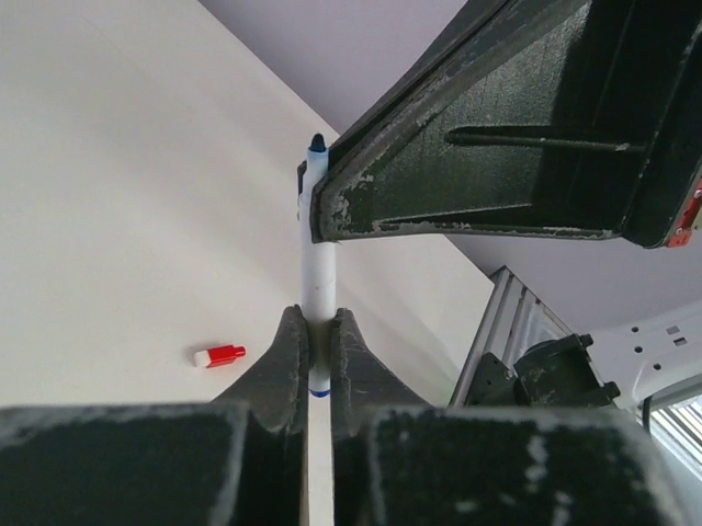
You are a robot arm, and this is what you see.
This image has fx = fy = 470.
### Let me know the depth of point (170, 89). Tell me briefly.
The picture puts point (170, 89) at a depth of 21.8 inches.

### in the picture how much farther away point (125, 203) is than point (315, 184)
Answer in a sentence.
The camera's distance to point (125, 203) is greater than its distance to point (315, 184) by 12.3 inches.

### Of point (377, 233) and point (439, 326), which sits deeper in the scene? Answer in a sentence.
From the camera's viewpoint, the farther of point (377, 233) and point (439, 326) is point (439, 326).

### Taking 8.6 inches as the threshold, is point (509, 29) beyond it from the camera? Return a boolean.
false

